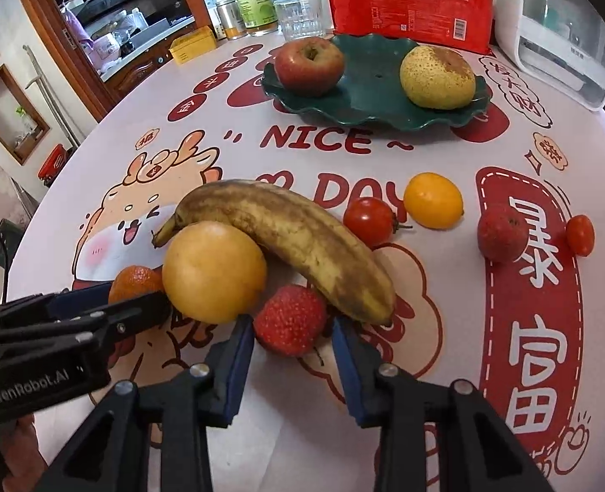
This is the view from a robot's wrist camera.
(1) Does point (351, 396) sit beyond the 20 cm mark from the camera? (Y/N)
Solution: N
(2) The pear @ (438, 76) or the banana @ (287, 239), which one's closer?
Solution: the banana
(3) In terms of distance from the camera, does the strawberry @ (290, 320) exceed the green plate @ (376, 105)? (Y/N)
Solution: N
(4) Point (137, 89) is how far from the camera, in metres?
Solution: 0.426 m
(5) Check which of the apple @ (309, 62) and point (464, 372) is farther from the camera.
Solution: the apple @ (309, 62)
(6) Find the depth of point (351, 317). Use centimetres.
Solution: 11.1 cm
